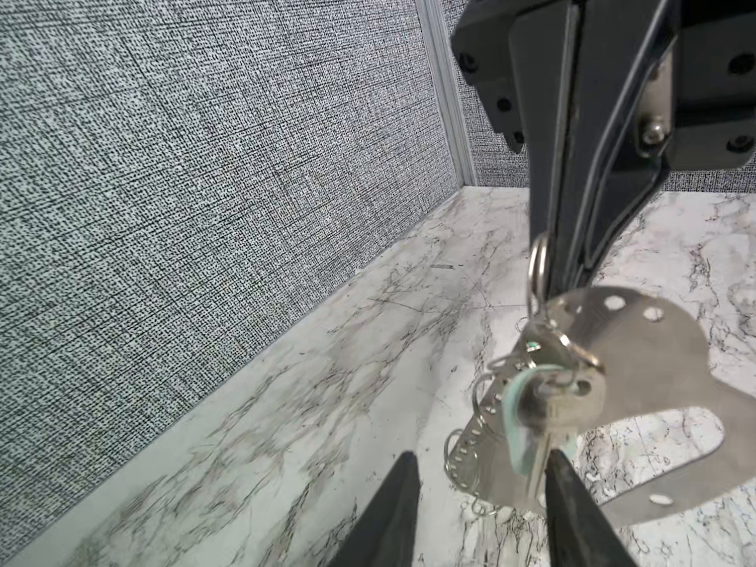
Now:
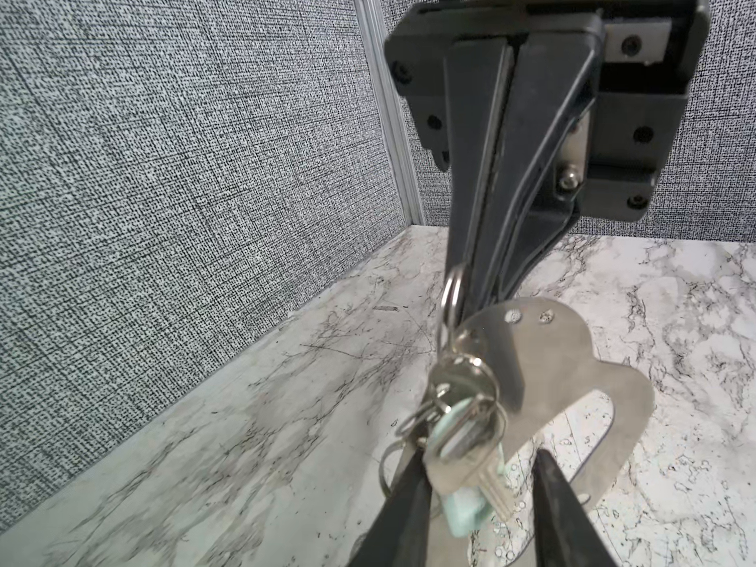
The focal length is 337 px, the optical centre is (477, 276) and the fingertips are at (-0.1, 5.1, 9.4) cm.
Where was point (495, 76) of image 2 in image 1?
[563, 39]
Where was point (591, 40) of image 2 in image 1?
out of view
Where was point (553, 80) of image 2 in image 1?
[626, 28]
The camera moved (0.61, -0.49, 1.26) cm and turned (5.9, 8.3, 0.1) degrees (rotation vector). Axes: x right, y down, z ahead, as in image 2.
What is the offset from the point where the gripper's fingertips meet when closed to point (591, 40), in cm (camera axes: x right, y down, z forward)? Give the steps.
Match in image 1: out of view, so can't triangulate
Depth by eye ≈ 9.2 cm
Right of the camera ≈ 3.1 cm
Down from the camera ≈ -6.0 cm
Offset = (right, down, depth) − fingertips = (3.1, -6.0, 9.2) − (-0.1, 5.1, 9.4) = (3.2, -11.1, -0.2) cm
Would closing now pinch that exact spot? no
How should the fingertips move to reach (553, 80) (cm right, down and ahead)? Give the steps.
Match in image 1: (626, 28)
Lens distortion: small
With the camera's turn undone = (626, 28) rotated by (-5.9, -8.3, -0.1) degrees = (563, 88)
Parallax in x = 563 − 553 = 10 px
Pixels from centre = 563 − 477 = 86 px
Depth = (focal length × move right − pixels from centre × move ahead) / parallax = (337 × 0.61 − 86 × 1.26) / 10 = (205.57 − 108.36) / 10 = 97.21 / 10 = 9.7 cm
Right of the camera ≈ 2.2 cm
Down from the camera ≈ -5.2 cm
Offset = (right, down, depth) − fingertips = (2.2, -5.2, 9.7) − (-0.1, 5.1, 9.4) = (2.3, -10.3, 0.3) cm
Would closing now pinch that exact spot? no
